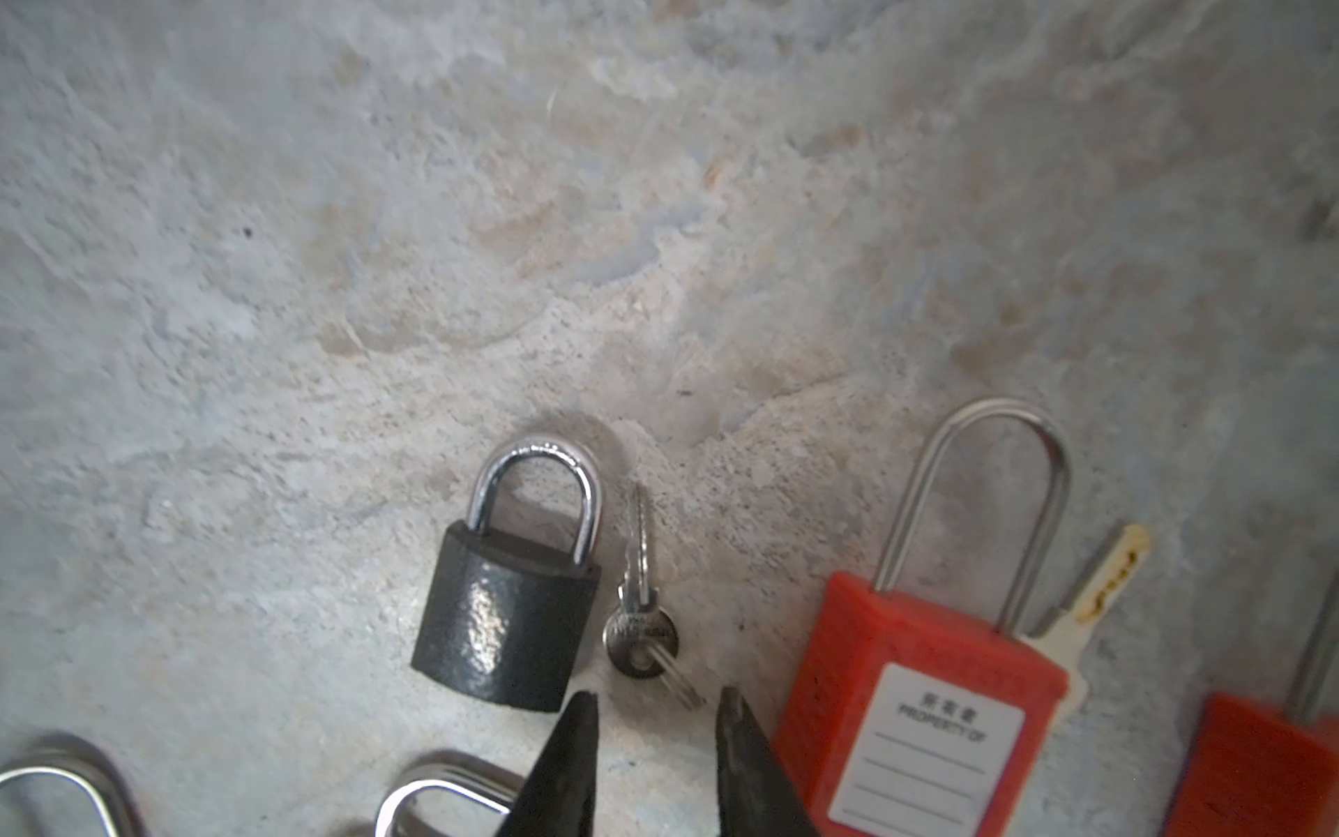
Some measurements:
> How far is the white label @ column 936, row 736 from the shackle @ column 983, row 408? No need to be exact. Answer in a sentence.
In the real scene, the white label @ column 936, row 736 and the shackle @ column 983, row 408 are separated by 6 cm, point to point.
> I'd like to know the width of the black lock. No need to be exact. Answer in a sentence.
A grasp on the black lock requires a jaw opening of about 3 cm.
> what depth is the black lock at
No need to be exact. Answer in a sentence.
From the look of it, the black lock is 9 cm from the camera.
